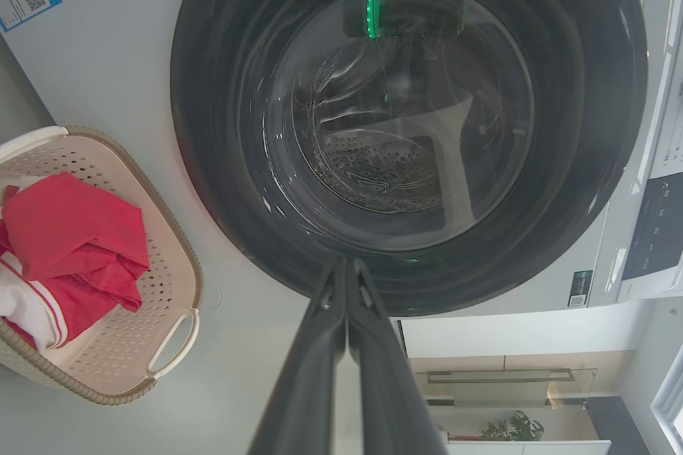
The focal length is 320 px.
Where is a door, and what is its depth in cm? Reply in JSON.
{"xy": [220, 177], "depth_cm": 35.2}
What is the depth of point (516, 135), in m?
0.333
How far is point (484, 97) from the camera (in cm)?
33.8
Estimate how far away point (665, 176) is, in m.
0.323
